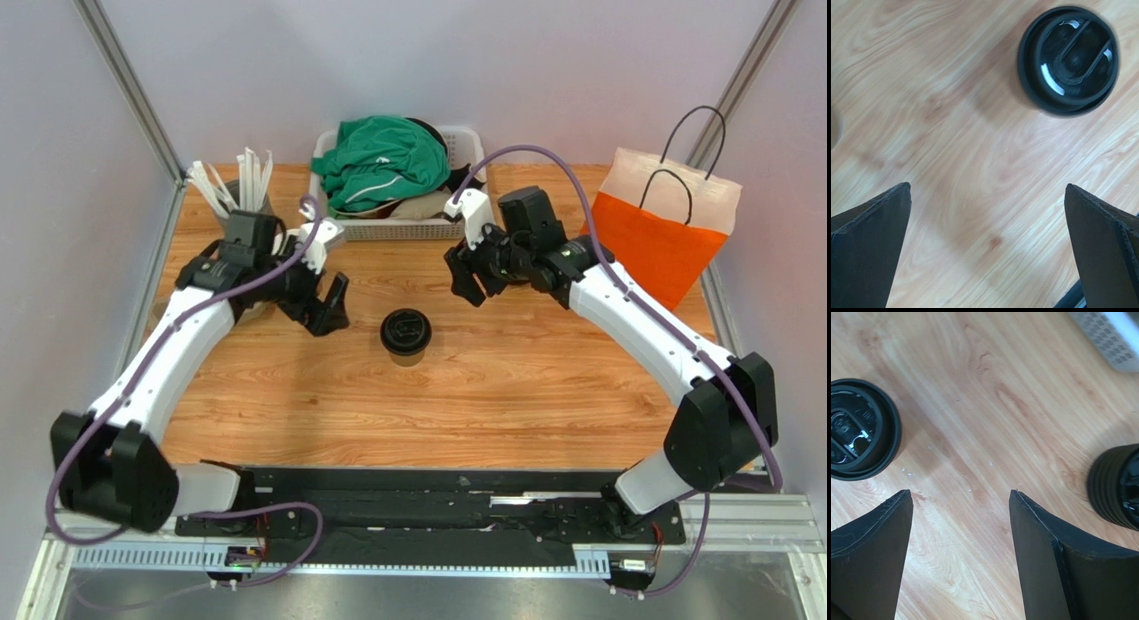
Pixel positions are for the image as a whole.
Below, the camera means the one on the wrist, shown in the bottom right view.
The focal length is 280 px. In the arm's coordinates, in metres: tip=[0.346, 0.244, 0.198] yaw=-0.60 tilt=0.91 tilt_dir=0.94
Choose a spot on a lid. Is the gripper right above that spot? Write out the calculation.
Lid: pixel (849, 428)
Going straight down, the gripper lands at: (956, 483)
Error right in the picture ~ -0.089 m
Error up in the picture ~ 0.049 m
Picture right, in the arm's axes = (cos(yaw), sin(yaw)) = (cos(-0.60), sin(-0.60)) = (0.825, -0.565)
Picture up, in the arm's axes = (-sin(yaw), cos(yaw)) = (0.565, 0.825)
Move = error right * picture right + error up * picture up = -0.089 * (0.825, -0.565) + 0.049 * (0.565, 0.825) = (-0.046, 0.091) m
New position = tip + move = (0.346, 0.244) + (-0.046, 0.091) = (0.300, 0.335) m
Length of the move = sqrt((-0.046)**2 + 0.091**2) = 0.102 m
Lined up (within 0.02 m)? 0.102 >= 0.02, so no
